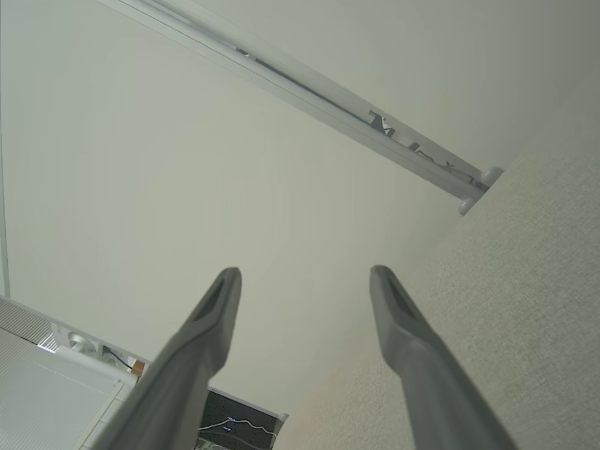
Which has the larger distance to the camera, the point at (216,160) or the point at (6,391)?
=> point at (6,391)
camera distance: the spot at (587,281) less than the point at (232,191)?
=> Yes
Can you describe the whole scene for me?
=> Two grey gripper fingers stand open in front of large, plain, pale surfaces, with a textured light grey surface on the right. A long pale rail runs diagonally across the top. At the lower left there is some white equipment and a dark area with thin cables.
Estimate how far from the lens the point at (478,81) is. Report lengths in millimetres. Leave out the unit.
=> 570
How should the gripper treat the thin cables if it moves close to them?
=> Avoid snagging or pulling them
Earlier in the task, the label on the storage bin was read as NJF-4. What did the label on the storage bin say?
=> NJF-4
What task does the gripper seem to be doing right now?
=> No clear task; the gripper is empty
